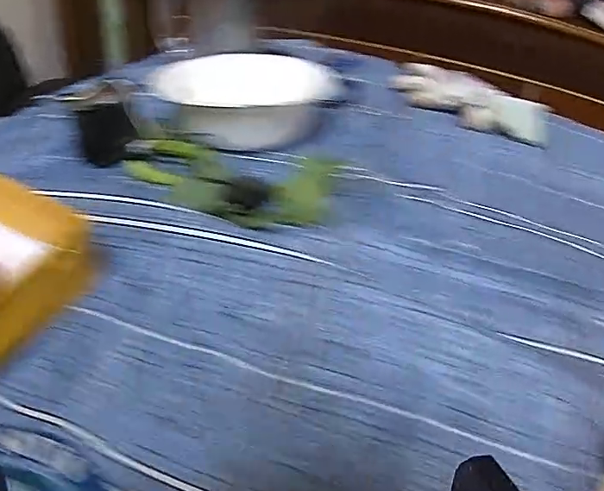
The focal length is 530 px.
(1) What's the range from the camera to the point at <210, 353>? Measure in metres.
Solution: 0.250 m
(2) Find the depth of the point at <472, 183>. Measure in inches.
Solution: 16.1 in
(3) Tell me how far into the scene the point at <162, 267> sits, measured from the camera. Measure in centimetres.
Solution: 30.0 cm
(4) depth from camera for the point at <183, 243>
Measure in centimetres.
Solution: 30.3 cm
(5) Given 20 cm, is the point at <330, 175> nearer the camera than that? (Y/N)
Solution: N
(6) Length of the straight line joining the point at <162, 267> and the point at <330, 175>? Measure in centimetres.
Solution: 15.0 cm
